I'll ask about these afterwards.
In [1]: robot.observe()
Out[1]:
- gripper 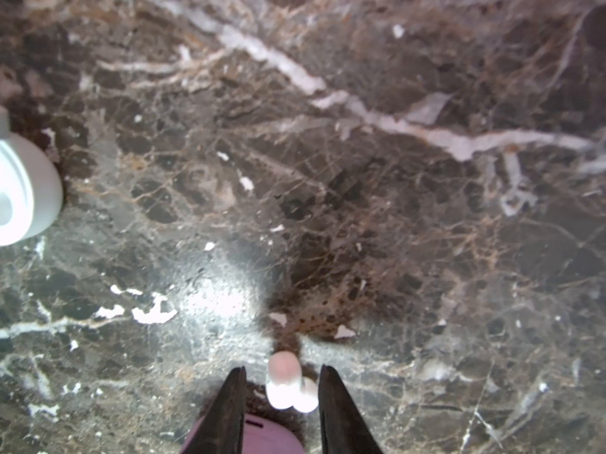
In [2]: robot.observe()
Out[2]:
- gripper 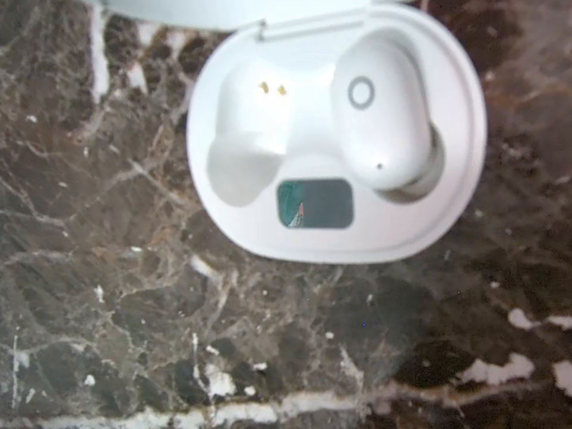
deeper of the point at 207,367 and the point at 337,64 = the point at 207,367
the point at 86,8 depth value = 129 mm
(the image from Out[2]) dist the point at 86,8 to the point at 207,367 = 96 mm
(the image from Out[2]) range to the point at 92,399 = 149 mm
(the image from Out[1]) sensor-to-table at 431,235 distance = 99 mm
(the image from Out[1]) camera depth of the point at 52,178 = 89 mm
